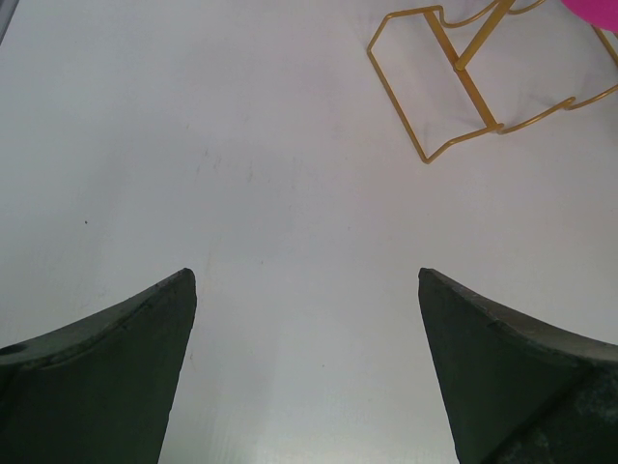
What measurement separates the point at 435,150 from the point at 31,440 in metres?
0.405

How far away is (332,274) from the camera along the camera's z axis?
347 mm

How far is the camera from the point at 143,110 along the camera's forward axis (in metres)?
0.357

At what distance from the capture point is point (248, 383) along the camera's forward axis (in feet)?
1.014

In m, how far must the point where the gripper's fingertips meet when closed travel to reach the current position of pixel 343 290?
0.200

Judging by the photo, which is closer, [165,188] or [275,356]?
[275,356]

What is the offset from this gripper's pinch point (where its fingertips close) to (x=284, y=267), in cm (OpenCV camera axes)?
(-2.3, 1.3, 19.1)

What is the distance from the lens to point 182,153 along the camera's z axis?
35.2 centimetres

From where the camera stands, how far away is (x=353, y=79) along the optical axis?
0.410 m

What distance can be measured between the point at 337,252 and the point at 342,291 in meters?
0.036

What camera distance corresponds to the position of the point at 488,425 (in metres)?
0.092

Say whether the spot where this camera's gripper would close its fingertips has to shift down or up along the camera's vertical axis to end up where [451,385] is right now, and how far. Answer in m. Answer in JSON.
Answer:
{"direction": "down", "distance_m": 0.029}

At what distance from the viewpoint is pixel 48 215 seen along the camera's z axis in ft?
1.037

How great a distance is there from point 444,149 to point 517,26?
254 mm

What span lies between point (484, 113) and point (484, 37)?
0.225 ft

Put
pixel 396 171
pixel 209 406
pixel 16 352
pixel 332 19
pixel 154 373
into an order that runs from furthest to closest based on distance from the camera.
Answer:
pixel 332 19 → pixel 396 171 → pixel 209 406 → pixel 154 373 → pixel 16 352

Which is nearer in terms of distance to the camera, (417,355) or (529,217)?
(417,355)

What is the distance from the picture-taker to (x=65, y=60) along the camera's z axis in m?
0.356

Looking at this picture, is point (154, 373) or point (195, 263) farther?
point (195, 263)

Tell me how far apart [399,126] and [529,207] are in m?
0.168

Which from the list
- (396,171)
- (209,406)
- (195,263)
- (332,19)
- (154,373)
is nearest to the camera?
(154,373)

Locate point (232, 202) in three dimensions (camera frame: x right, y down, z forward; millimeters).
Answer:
(-74, -28, 348)

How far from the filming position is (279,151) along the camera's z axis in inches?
14.59

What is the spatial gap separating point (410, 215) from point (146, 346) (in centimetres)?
31.4

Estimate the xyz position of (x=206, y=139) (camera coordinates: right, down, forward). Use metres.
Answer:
(-0.101, -0.089, 0.360)

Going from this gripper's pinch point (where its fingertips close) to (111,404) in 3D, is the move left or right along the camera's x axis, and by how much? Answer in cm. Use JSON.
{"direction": "left", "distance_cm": 4.4}

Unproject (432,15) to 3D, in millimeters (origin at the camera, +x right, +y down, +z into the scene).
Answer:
(128, -230, 395)
